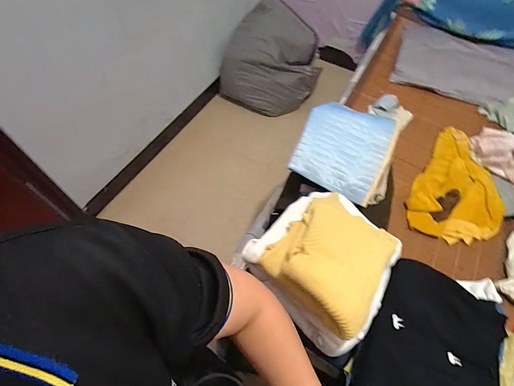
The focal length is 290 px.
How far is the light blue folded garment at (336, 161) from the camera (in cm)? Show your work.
Endpoints: (295, 146), (387, 185)
Physical size: about 26.9 cm
Apparent size = sqrt((387 - 295)^2 + (185 - 146)^2) = 100 px
Depth = focal length * physical size / apparent size = 290 * 26.9 / 100 = 78.0 cm
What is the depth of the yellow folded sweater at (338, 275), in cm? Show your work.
Endpoints: (265, 248), (364, 324)
Physical size: about 23.5 cm
Apparent size = sqrt((364 - 265)^2 + (324 - 248)^2) = 125 px
Depth = focal length * physical size / apparent size = 290 * 23.5 / 125 = 54.5 cm
